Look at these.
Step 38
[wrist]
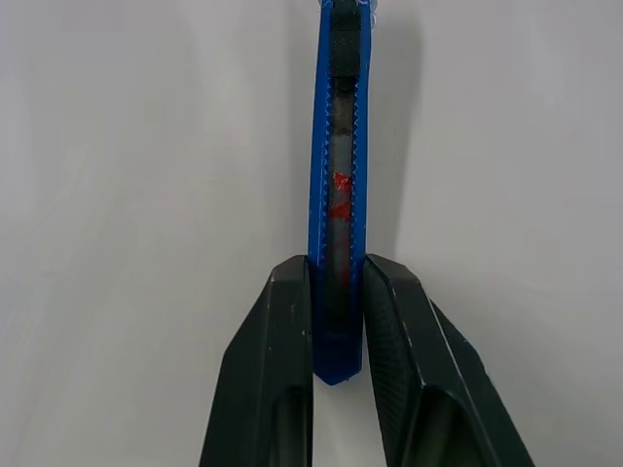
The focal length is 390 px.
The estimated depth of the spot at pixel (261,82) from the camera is 0.125m.
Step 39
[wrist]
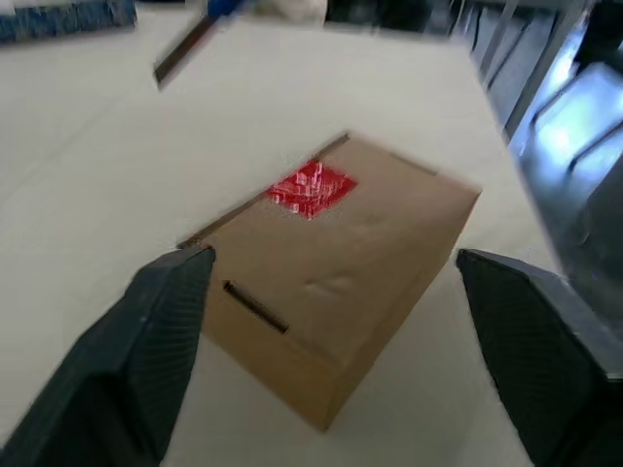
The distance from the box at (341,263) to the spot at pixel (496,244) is 0.143m.
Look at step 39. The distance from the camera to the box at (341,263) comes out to 0.172m.
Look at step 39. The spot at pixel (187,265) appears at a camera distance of 0.082m.
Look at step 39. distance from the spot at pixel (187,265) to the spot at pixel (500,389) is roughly 0.071m
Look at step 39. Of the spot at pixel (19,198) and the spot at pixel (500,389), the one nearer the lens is the spot at pixel (500,389).
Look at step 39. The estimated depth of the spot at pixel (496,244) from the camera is 0.260m.
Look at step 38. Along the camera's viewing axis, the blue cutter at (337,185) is 0.097m out.
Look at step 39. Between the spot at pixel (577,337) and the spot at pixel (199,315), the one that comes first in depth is the spot at pixel (577,337).
